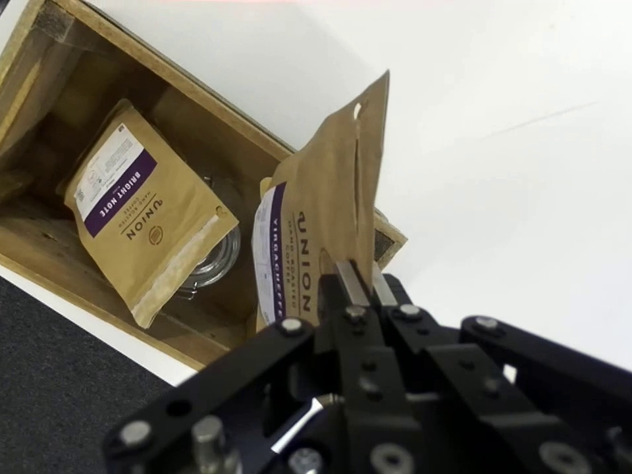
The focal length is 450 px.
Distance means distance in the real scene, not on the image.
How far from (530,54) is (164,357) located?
56.7cm

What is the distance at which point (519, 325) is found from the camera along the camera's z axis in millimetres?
643

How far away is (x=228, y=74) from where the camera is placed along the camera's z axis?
1.576ft

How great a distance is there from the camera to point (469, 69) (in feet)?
1.726

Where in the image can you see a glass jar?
(220,259)

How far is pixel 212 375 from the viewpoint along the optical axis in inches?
3.91

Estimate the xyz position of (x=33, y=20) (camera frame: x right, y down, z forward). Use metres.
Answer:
(-0.208, -0.159, 0.311)

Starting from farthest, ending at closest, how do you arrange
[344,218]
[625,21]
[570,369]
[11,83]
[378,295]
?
[625,21] → [11,83] → [344,218] → [378,295] → [570,369]

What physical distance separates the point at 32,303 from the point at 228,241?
120.1 centimetres

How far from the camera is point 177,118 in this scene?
479mm

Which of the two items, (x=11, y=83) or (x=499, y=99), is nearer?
(x=11, y=83)

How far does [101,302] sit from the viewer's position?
0.396 metres

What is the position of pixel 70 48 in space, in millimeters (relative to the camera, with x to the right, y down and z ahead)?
(-232, -179, 404)

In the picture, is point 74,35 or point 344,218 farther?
point 74,35

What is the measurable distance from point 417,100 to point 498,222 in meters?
0.188

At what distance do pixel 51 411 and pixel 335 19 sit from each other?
153.6cm

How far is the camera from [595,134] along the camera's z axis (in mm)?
576

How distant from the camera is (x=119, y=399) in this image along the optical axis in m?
1.451
